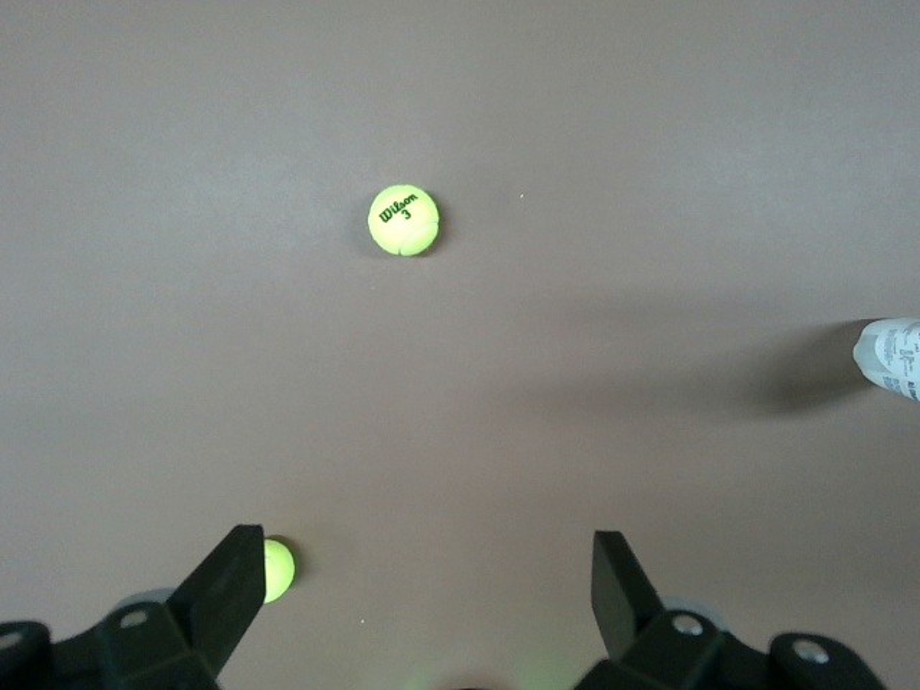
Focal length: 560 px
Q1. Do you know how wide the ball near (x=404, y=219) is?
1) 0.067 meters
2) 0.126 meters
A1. 1)

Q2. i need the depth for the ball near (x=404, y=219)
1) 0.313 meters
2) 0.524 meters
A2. 2)

